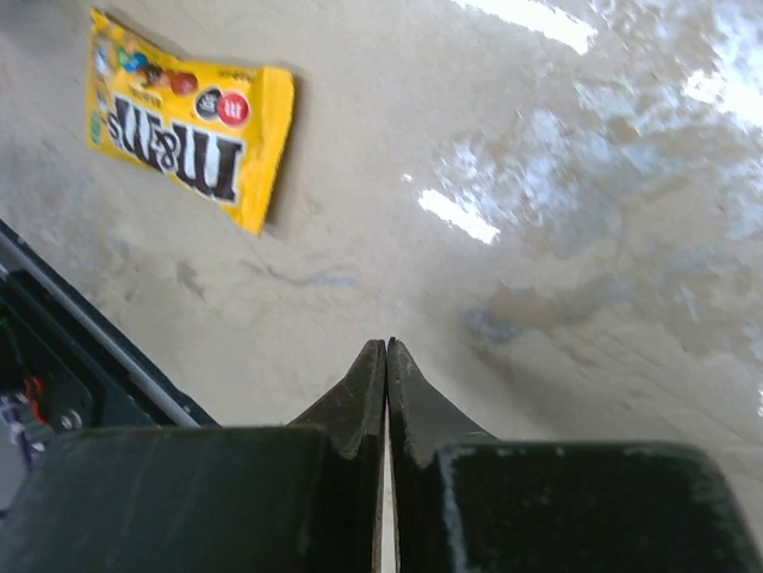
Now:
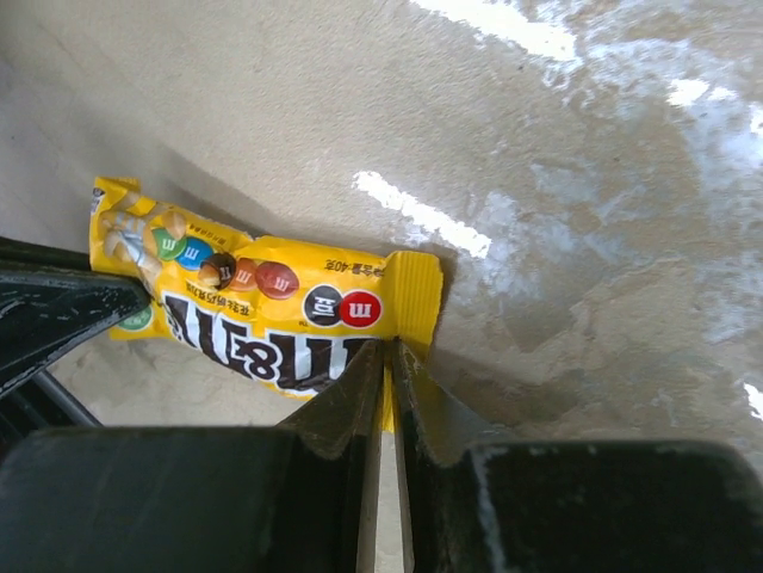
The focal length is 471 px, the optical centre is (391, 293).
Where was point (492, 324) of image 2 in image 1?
[532, 234]
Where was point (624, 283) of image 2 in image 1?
[655, 190]
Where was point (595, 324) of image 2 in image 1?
[627, 229]
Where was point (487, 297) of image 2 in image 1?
[529, 210]
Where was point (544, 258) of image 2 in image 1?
[583, 170]
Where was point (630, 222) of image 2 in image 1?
[663, 133]
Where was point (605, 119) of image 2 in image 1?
[645, 40]
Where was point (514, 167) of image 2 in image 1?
[559, 87]
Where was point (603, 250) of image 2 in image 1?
[638, 159]
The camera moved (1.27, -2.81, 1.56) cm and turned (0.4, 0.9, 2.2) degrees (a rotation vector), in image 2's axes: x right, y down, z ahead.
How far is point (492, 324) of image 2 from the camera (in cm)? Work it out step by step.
Match in image 1: (532, 234)
Lens distortion: small
Without the rotation = (532, 234) rotated by (-0.4, -0.9, -2.2) degrees = (522, 232)
Shift in y = 232 - 324 = -92 px
Pixels from centre = 232 - 293 = -61 px
Depth = (focal length * move down - pixels from centre * move ahead) / shift = (471 * (-2.81) - (-61) * 1.56) / (-92) = (-1323.51 - (-95.16)) / (-92) = -1228.35 / (-92) = 13.4 cm
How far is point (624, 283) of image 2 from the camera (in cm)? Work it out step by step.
Match in image 1: (655, 190)
Lens distortion: small
Without the rotation = (655, 190) rotated by (-0.4, -0.9, -2.2) degrees = (641, 184)
Shift in y = 184 - 283 = -99 px
Pixels from centre = 184 - 293 = -109 px
Depth = (focal length * move down - pixels from centre * move ahead) / shift = (471 * (-2.81) - (-109) * 1.56) / (-99) = (-1323.51 - (-170.04)) / (-99) = -1153.47 / (-99) = 11.7 cm
